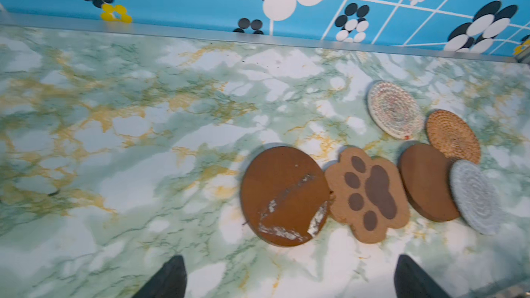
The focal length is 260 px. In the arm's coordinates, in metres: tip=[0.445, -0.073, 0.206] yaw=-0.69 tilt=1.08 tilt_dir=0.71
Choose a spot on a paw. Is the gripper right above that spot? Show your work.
Paw: at (367, 194)
Spot straight below the gripper: (226, 291)
Offset right in the image ≈ 0.173 m
Offset up in the image ≈ 0.105 m
Image right, in the arm's axes = (cos(yaw), sin(yaw)) = (cos(-0.69), sin(-0.69)) = (0.771, -0.637)
Image up, in the arm's axes = (-sin(yaw), cos(yaw)) = (0.637, 0.771)
Move = offset right · image right + offset up · image up = 0.173 · (0.771, -0.637) + 0.105 · (0.637, 0.771) = (0.200, -0.029) m
Target = tip + move = (0.445, -0.073) + (0.200, -0.029) = (0.645, -0.102) m
Length of the move = √(0.200² + (-0.029)²) = 0.202 m
Lined up (within 0.02 m)? 0.202 ≥ 0.02, so no
